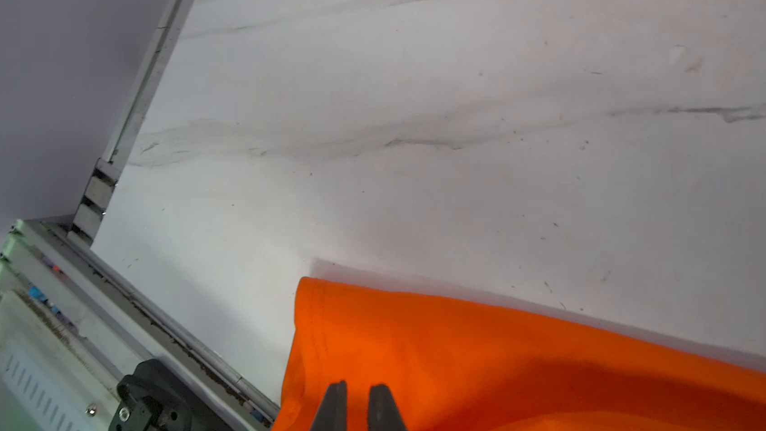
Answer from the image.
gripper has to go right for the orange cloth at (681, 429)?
Yes.
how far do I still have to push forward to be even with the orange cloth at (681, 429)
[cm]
1.5 centimeters.
